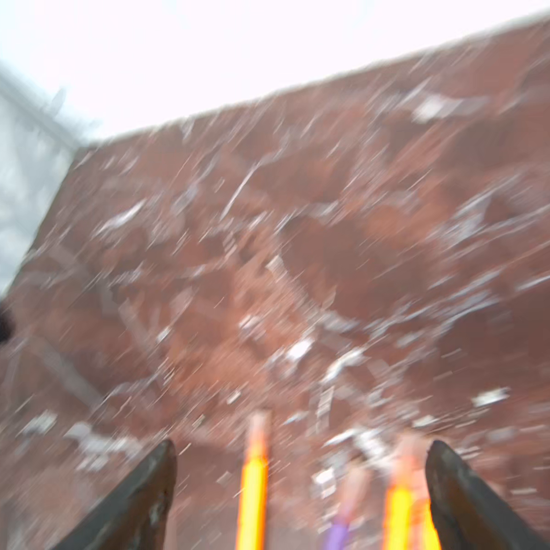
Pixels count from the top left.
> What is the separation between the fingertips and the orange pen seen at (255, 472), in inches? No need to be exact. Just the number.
8
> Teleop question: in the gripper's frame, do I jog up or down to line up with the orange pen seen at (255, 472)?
down
